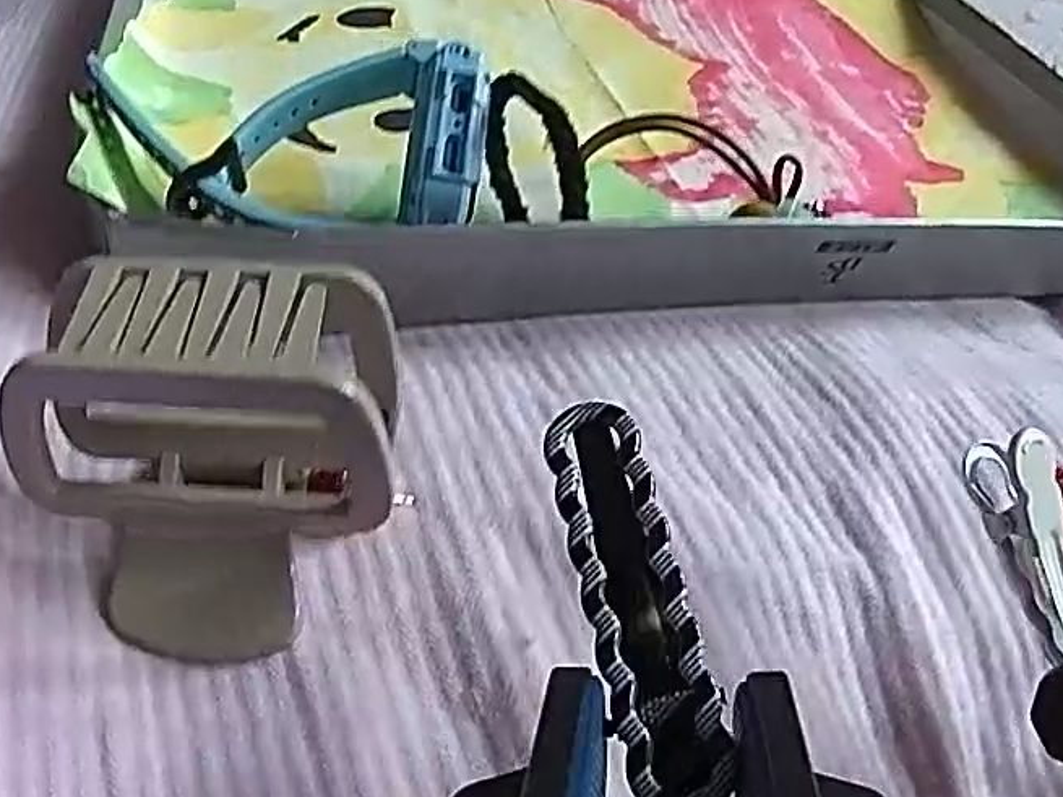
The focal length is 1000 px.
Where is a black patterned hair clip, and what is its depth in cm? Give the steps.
Position in the image: (630, 601)
Endpoints: (589, 622), (689, 599)
Size in the image = sqrt((689 - 589)^2 + (622 - 599)^2) = 103 px
Physical size: about 1.3 cm
Depth = focal length * physical size / size in the image = 1000 * 1.3 / 103 = 12.6 cm
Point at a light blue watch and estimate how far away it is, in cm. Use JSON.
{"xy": [447, 137], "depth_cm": 21.3}
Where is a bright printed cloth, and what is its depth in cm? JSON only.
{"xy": [684, 33], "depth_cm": 38.5}
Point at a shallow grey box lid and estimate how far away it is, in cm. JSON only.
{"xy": [843, 262], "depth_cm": 25.7}
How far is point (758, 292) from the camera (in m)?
0.254
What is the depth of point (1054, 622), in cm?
19.4
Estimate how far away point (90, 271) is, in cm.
13.7
